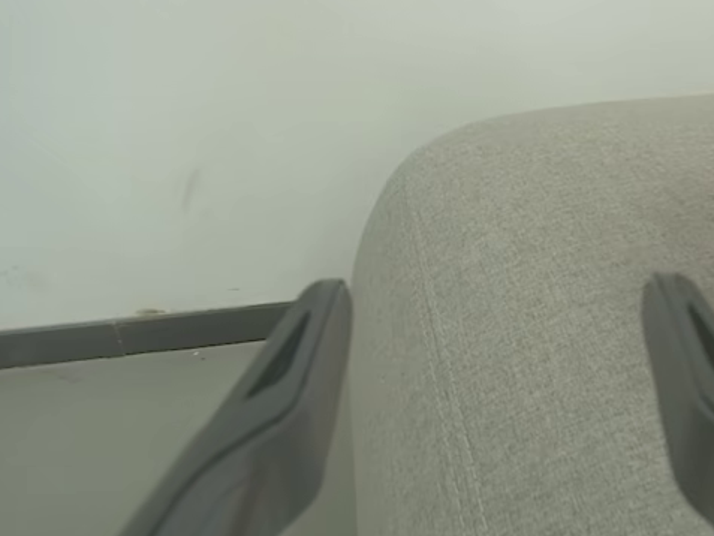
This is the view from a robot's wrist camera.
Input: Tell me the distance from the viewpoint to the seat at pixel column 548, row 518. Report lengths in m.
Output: 0.22 m
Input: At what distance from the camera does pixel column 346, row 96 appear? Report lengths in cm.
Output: 70 cm
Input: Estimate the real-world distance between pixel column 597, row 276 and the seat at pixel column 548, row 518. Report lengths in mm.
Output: 107 mm
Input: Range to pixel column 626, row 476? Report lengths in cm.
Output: 21 cm
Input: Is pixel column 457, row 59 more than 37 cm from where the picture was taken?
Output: yes
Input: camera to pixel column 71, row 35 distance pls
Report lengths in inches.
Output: 26 in
